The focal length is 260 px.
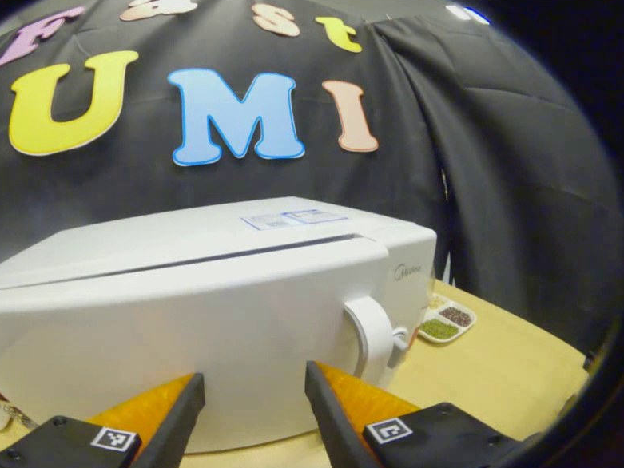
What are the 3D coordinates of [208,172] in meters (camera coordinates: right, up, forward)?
(-0.245, 0.175, 0.570)

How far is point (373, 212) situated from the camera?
0.876 meters

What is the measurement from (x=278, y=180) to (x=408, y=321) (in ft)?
1.819

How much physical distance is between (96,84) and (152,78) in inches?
5.95

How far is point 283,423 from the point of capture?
0.572 feet

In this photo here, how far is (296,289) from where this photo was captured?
14.0cm

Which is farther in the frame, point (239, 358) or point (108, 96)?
point (108, 96)

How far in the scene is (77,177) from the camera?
1.216 ft

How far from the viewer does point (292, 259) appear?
0.144 meters

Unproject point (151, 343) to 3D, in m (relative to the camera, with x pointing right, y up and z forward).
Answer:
(-0.083, -0.066, 0.104)

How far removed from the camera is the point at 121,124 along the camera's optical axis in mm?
424

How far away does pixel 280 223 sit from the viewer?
22.9 centimetres

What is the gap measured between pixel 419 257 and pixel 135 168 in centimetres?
58.0

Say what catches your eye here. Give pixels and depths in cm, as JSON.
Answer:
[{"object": "white handle", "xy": [371, 336], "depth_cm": 14.4}, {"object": "white microwave", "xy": [181, 322], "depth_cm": 11.1}]

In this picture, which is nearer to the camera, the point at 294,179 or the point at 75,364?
the point at 75,364

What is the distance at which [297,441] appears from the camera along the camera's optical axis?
0.205 metres

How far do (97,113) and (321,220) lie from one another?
599mm

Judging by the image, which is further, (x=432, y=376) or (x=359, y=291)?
(x=432, y=376)
